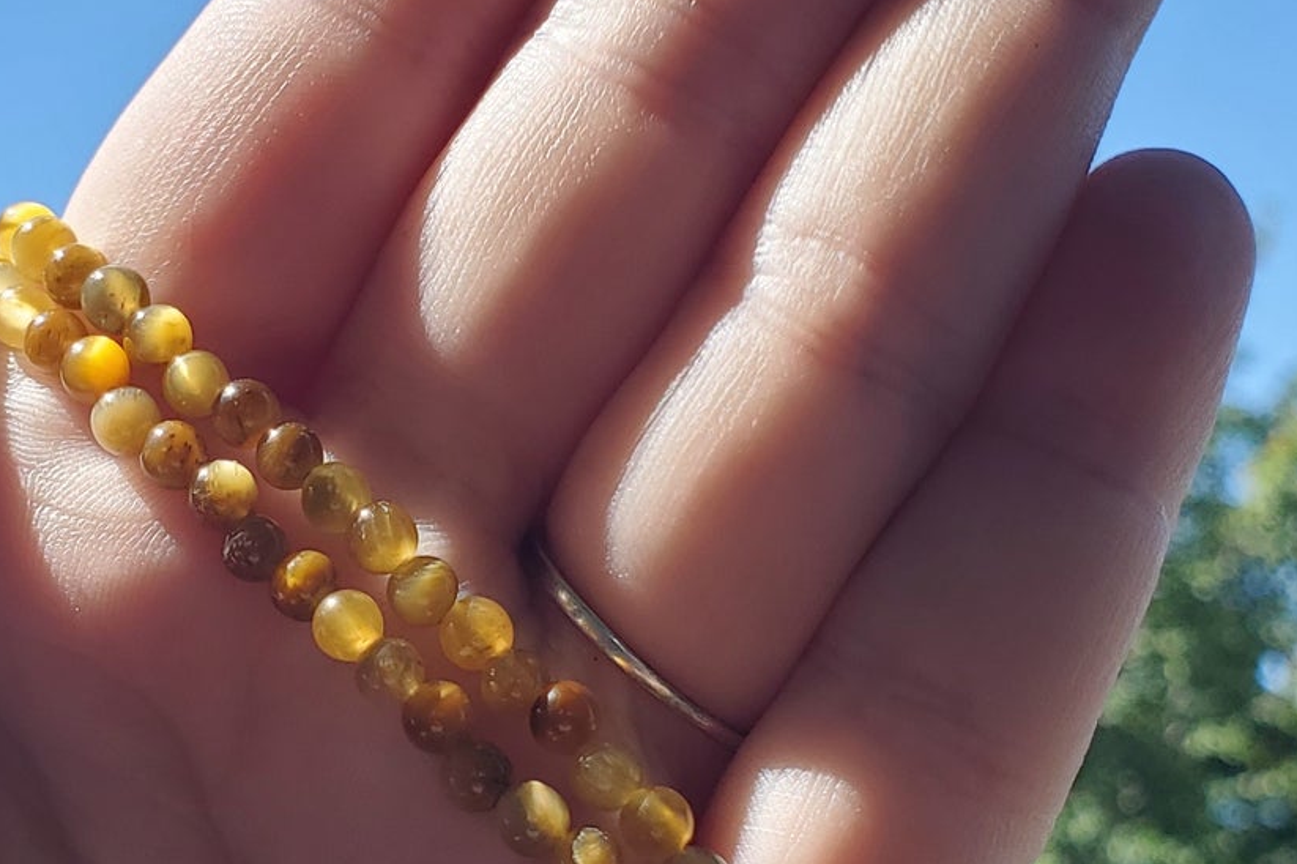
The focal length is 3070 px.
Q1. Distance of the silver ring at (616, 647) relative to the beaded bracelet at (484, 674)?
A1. 0.010 m

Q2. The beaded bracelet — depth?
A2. 0.210 m

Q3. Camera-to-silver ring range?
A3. 0.213 m

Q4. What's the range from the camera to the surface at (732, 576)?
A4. 0.208 m

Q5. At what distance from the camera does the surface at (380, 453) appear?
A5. 0.217 m

